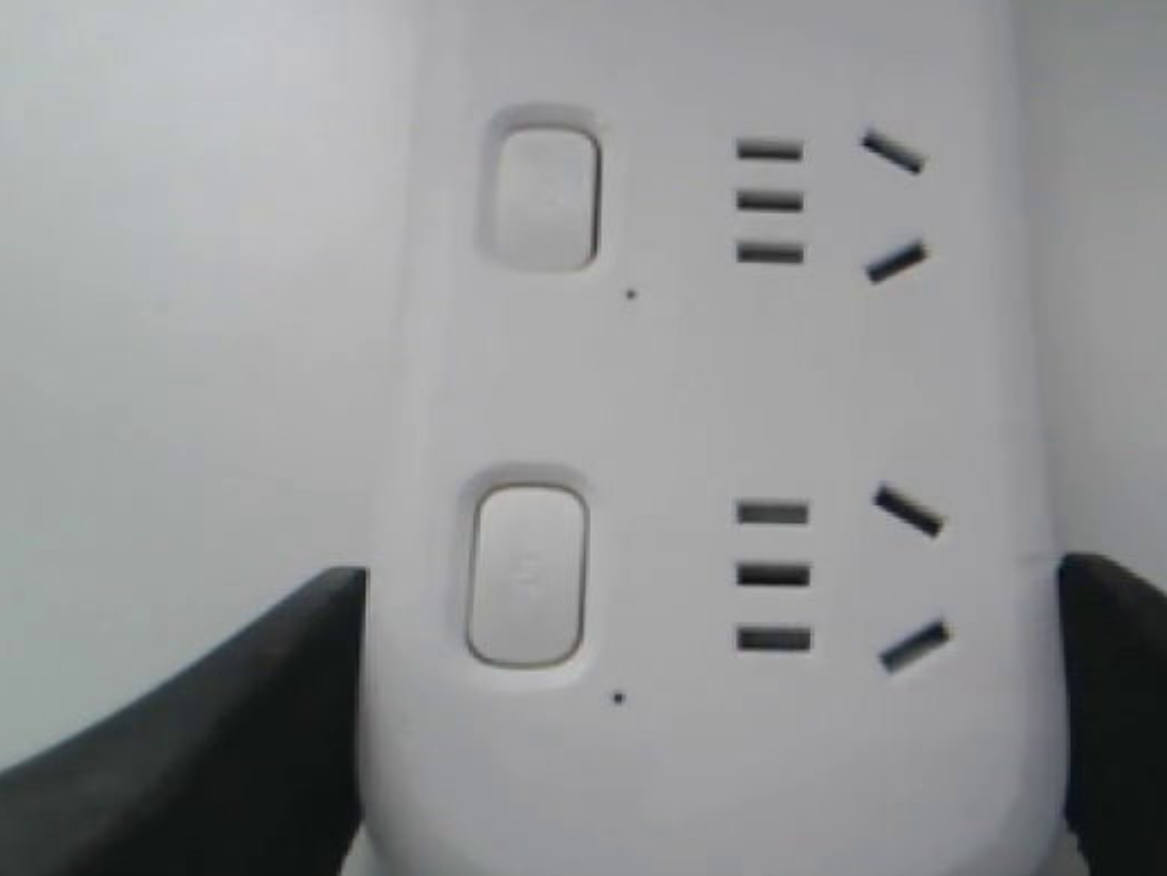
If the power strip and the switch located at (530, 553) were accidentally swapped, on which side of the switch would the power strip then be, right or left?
Left.
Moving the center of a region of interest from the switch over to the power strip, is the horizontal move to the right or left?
Right.
